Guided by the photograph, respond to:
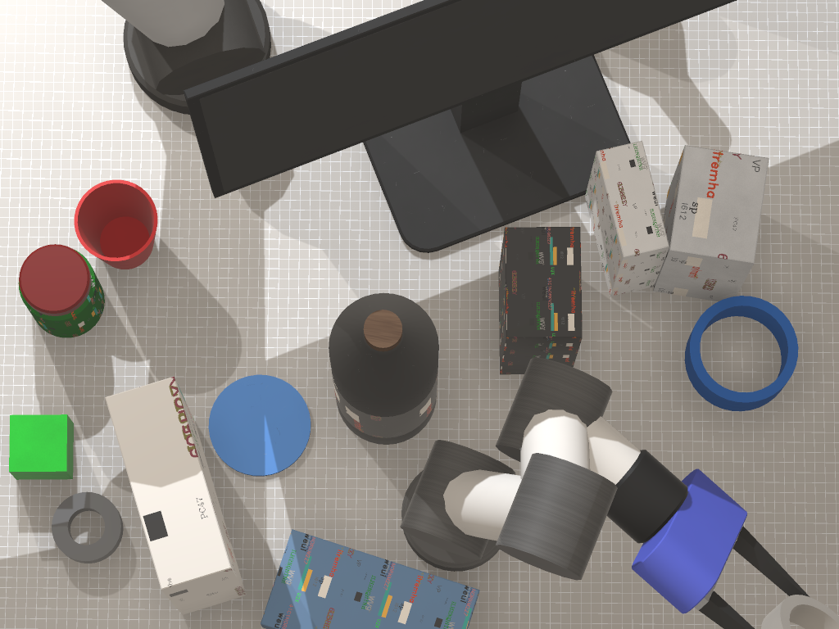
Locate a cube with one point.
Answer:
(41, 446)

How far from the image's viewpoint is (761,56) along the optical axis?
2.650 meters

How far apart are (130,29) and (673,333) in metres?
0.548

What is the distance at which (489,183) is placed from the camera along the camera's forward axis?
2617 mm

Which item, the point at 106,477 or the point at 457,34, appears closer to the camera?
the point at 457,34

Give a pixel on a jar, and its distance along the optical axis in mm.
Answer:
(61, 291), 2499 mm

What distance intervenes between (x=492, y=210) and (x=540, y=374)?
0.262 m

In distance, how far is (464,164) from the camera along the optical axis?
8.595ft

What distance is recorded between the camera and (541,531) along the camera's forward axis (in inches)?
89.70

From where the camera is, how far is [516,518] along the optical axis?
2294 millimetres

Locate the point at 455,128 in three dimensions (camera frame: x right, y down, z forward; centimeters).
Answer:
(3.2, -16.4, 262.6)

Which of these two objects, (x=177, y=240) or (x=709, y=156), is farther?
(x=177, y=240)

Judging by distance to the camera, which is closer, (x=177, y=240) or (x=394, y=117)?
(x=394, y=117)

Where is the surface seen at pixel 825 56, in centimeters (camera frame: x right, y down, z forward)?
(36.3, -23.1, 265.0)

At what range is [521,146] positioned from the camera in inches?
103.27

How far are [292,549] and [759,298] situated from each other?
456mm

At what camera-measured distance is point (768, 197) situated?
8.613ft

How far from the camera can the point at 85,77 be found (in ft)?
8.676

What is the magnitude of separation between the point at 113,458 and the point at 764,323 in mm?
580
